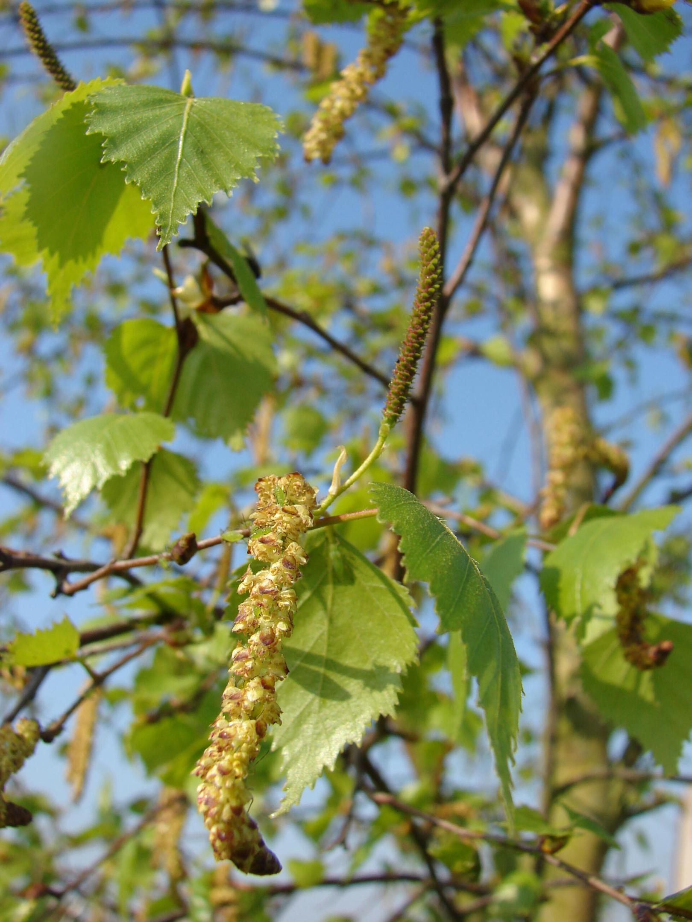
Comparing the serrated green leaf at pixel (461,616) with the spot at pixel (30,644), the nearer to the camera is the serrated green leaf at pixel (461,616).
In this photo, of the spot at pixel (19,234) and the spot at pixel (367,627), the more distant one is the spot at pixel (19,234).
The spot at pixel (121,152) lies at roughly 5.3 inches from the camera.
